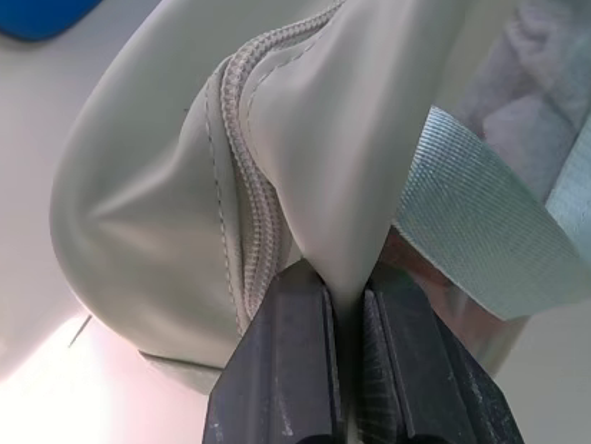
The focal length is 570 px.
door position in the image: not in frame
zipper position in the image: [249, 178]
